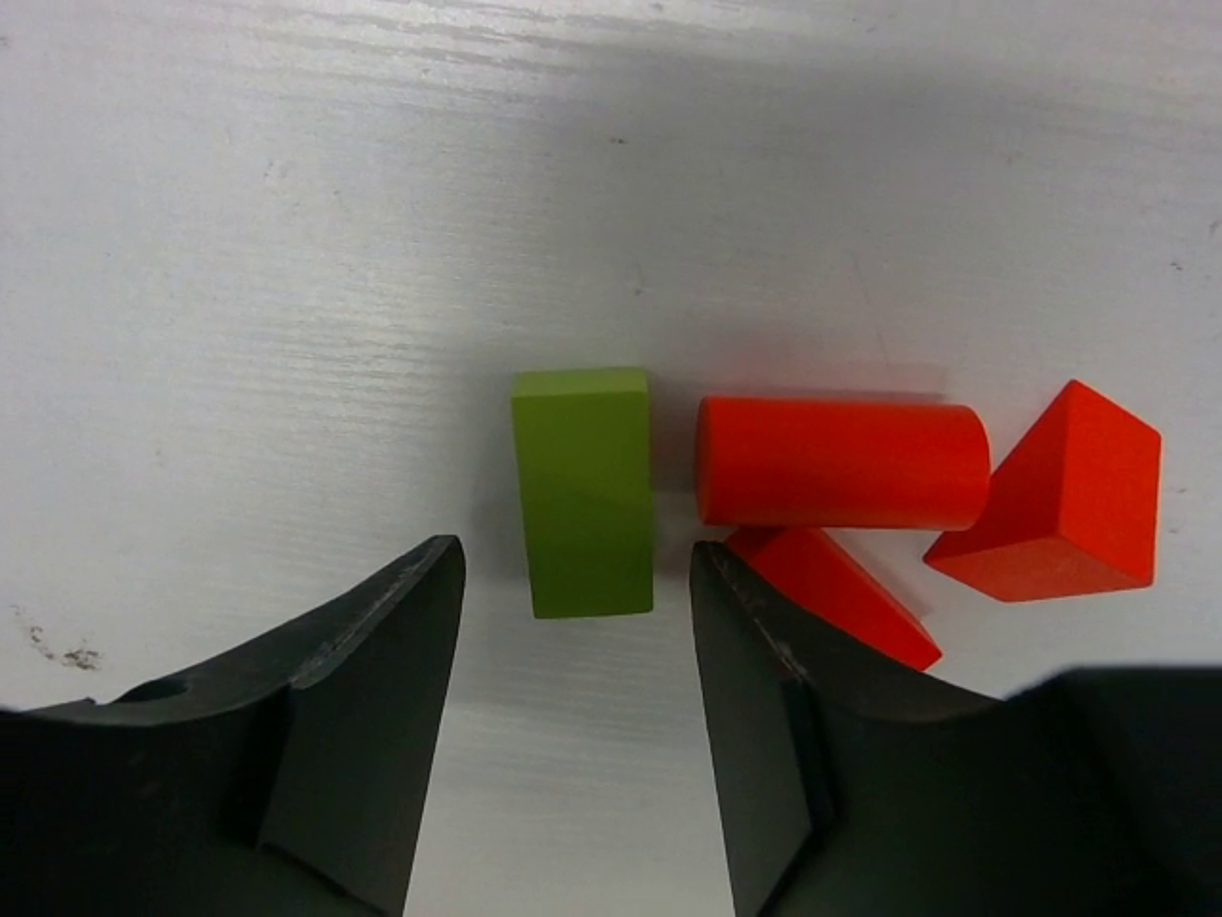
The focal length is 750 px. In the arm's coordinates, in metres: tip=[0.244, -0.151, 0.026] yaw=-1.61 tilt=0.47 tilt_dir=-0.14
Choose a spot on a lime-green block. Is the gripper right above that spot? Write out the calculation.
Lime-green block: at (579, 419)
Going straight down, the gripper lands at: (575, 554)
Offset right in the image ≈ 0.001 m
Offset up in the image ≈ 0.029 m
Image right, in the arm's axes = (cos(yaw), sin(yaw)) = (cos(-1.61), sin(-1.61)) = (-0.039, -0.999)
Image up, in the arm's axes = (-sin(yaw), cos(yaw)) = (0.999, -0.039)
Move = offset right × image right + offset up × image up = 0.001 × (-0.039, -0.999) + 0.029 × (0.999, -0.039) = (0.029, -0.002) m
Goal = tip + move = (0.244, -0.151) + (0.029, -0.002) = (0.273, -0.153) m
Length of the move = √(0.029² + (-0.002)²) = 0.029 m
Lined up (within 0.02 m)? 0.029 ≥ 0.02, so no
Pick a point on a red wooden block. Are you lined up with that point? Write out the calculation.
Red wooden block: at (1066, 526)
Going straight down, the gripper lands at: (575, 554)
Offset right in the image ≈ 0.090 m
Offset up in the image ≈ 0.012 m
Image right, in the arm's axes = (cos(yaw), sin(yaw)) = (cos(-1.61), sin(-1.61)) = (-0.039, -0.999)
Image up, in the arm's axes = (-sin(yaw), cos(yaw)) = (0.999, -0.039)
Move = offset right × image right + offset up × image up = 0.090 × (-0.039, -0.999) + 0.012 × (0.999, -0.039) = (0.008, -0.090) m
Goal = tip + move = (0.244, -0.151) + (0.008, -0.090) = (0.252, -0.241) m
Length of the move = √(0.008² + (-0.090)²) = 0.090 m
Lined up (within 0.02 m)? 0.090 ≥ 0.02, so no
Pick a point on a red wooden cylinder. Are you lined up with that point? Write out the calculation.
Red wooden cylinder: at (778, 459)
Going straight down, the gripper lands at: (575, 554)
Offset right in the image ≈ 0.036 m
Offset up in the image ≈ 0.023 m
Image right, in the arm's axes = (cos(yaw), sin(yaw)) = (cos(-1.61), sin(-1.61)) = (-0.039, -0.999)
Image up, in the arm's axes = (-sin(yaw), cos(yaw)) = (0.999, -0.039)
Move = offset right × image right + offset up × image up = 0.036 × (-0.039, -0.999) + 0.023 × (0.999, -0.039) = (0.022, -0.037) m
Goal = tip + move = (0.244, -0.151) + (0.022, -0.037) = (0.266, -0.188) m
Length of the move = √(0.022² + (-0.037)²) = 0.043 m
Lined up (within 0.02 m)? 0.043 ≥ 0.02, so no
